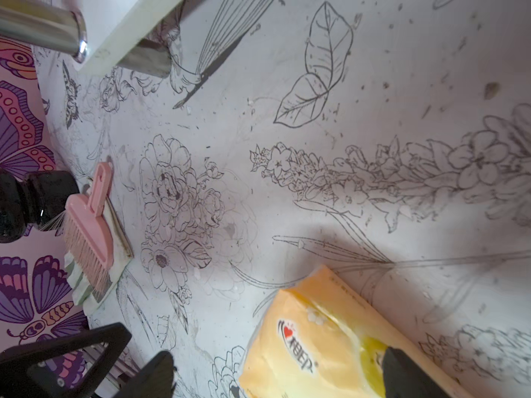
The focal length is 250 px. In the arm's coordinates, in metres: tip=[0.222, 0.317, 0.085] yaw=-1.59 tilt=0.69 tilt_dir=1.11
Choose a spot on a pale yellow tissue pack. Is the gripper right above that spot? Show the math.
Pale yellow tissue pack: pixel (311, 378)
Where the gripper would land: (327, 318)
Gap right in the picture: about -0.003 m
Gap up in the picture: about -0.029 m
Picture right, in the arm's axes = (cos(yaw), sin(yaw)) = (cos(-1.59), sin(-1.59)) = (-0.019, -1.000)
Picture up, in the arm's axes = (-sin(yaw), cos(yaw)) = (1.000, -0.019)
Move = gap right * picture right + gap up * picture up = -0.003 * (-0.019, -1.000) + (-0.029) * (1.000, -0.019) = (-0.029, 0.004) m
Goal = tip + move = (0.222, 0.317) + (-0.029, 0.004) = (0.193, 0.321) m
Distance to move = sqrt((-0.029)^2 + 0.004^2) = 0.029 m
Lined up (within 0.02 m)? 0.029 >= 0.02, so no
